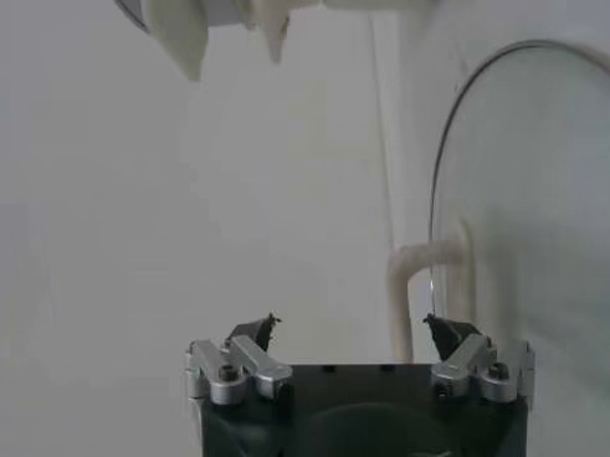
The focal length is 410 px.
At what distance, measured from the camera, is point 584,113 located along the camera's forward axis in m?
0.146

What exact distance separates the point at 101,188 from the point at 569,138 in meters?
0.566

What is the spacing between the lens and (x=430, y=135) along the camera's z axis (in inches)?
13.66

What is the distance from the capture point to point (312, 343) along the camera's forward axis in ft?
1.956

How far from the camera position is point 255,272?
588mm

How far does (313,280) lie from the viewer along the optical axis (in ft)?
1.946

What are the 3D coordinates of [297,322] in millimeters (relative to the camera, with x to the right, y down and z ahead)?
(-10, 136, 594)

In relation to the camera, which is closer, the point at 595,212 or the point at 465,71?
the point at 595,212

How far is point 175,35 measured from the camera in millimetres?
258

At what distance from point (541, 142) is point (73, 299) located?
0.597 m

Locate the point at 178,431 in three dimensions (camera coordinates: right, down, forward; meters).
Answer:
(-0.180, 0.290, 0.591)

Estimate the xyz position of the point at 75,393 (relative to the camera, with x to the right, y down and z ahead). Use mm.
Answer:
(-317, 228, 580)

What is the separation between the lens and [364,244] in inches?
23.31

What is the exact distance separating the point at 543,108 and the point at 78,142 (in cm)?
57.4

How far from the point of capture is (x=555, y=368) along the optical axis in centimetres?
17.9

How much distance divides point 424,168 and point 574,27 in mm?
229

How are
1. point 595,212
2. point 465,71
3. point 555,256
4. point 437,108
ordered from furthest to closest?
1. point 437,108
2. point 465,71
3. point 555,256
4. point 595,212

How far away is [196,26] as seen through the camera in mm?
277

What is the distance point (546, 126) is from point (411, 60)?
0.233m

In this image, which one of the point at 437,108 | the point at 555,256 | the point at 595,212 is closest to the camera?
the point at 595,212

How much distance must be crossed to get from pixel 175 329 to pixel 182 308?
3.1 centimetres

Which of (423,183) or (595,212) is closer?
(595,212)

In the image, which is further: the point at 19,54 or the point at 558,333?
the point at 19,54
